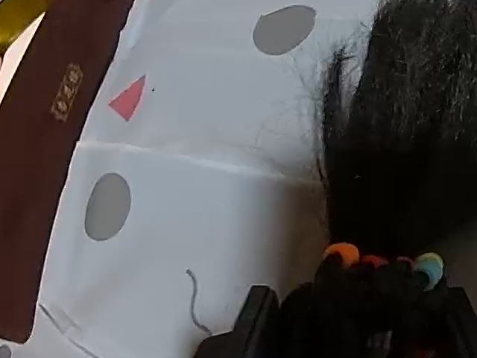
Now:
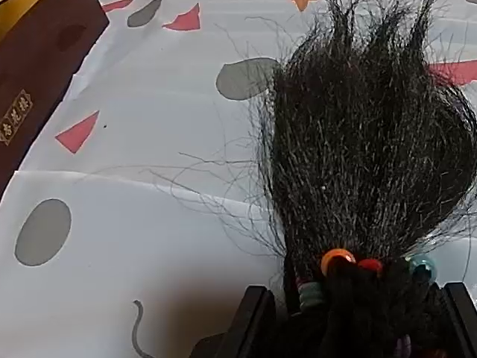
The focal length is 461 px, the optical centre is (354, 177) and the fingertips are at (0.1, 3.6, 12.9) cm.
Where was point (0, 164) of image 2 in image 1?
[61, 139]
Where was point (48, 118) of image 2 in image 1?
[101, 82]
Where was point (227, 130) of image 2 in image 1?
[270, 92]
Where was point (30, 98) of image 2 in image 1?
[79, 69]
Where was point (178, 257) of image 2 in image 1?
[228, 230]
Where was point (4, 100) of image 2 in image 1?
[54, 78]
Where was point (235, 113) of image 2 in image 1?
[276, 71]
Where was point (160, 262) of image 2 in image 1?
[213, 235]
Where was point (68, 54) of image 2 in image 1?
[112, 8]
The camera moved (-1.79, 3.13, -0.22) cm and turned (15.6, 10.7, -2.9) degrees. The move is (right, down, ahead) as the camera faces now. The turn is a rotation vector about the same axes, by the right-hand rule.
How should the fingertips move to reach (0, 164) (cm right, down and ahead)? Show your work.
In image 1: (61, 139)
Lens distortion: large, but it mostly cancels out here
Corrected for the turn = (61, 139) rotated by (-15.6, -10.7, 2.9) degrees = (-83, 250)
Shift in y = 250 − 164 = 86 px
Pixels from centre = 250 − 177 = 73 px
Depth = (focal length × move down − pixels from centre × move ahead) ÷ shift = (461 × 3.13 − 73 × (-0.22)) ÷ 86 = (1442.93 − (-16.06)) ÷ 86 = 1458.99 ÷ 86 = 17.0 cm
Right of the camera ≈ -16.8 cm
Down from the camera ≈ -0.6 cm
Offset = (right, down, depth) − fingertips = (-16.8, -0.6, 17.0) − (0.1, 3.6, 12.9) = (-16.9, -4.2, 4.1) cm
Between the fingers? no
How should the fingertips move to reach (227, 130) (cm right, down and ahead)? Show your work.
In image 1: (270, 92)
Lens distortion: small
Corrected for the turn = (270, 92) rotated by (-15.6, -10.7, 2.9) degrees = (180, 211)
Shift in y = 211 − 130 = 81 px
Pixels from centre = 211 − 177 = 34 px
Depth = (focal length × move down − pixels from centre × move ahead) ÷ shift = (461 × 3.13 − 34 × (-0.22)) ÷ 81 = (1442.93 − (-7.48)) ÷ 81 = 1450.41 ÷ 81 = 17.9 cm
Right of the camera ≈ -5.1 cm
Down from the camera ≈ -1.9 cm
Offset = (right, down, depth) − fingertips = (-5.1, -1.9, 17.9) − (0.1, 3.6, 12.9) = (-5.2, -5.5, 5.0) cm
Between the fingers? no
